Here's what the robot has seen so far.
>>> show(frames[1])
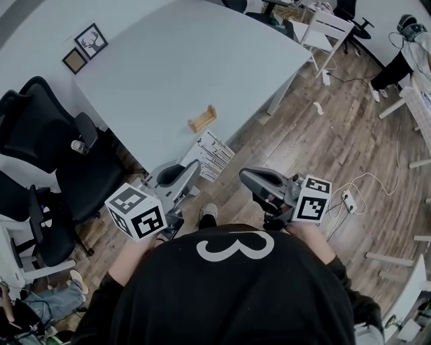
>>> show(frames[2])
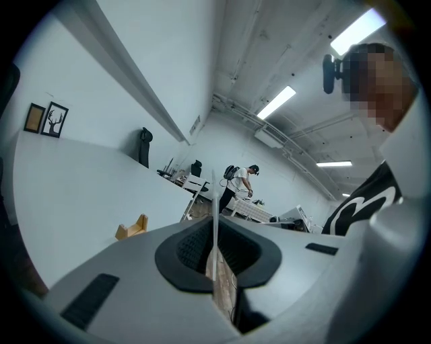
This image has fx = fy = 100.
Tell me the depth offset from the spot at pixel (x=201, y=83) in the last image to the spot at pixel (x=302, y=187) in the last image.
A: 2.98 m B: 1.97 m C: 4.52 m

B

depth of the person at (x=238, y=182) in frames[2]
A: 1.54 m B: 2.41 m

B

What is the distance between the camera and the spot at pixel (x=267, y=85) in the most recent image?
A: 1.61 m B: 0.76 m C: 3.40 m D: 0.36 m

A

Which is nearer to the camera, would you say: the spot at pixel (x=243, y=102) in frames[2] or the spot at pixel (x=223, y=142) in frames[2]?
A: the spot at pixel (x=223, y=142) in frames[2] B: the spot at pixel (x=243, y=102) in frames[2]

B

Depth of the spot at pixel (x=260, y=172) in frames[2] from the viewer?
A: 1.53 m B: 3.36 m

B

